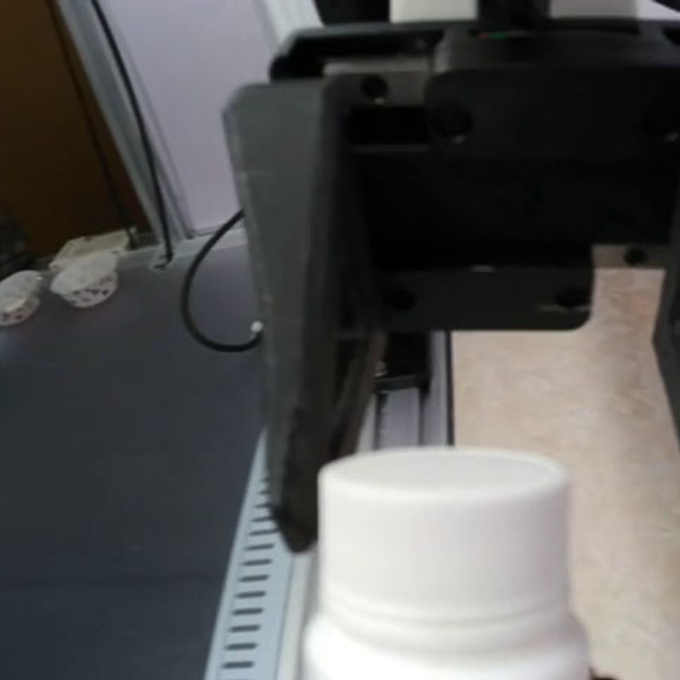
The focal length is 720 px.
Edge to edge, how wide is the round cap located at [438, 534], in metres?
~0.026 m
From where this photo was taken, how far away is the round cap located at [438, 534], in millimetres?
~67 mm
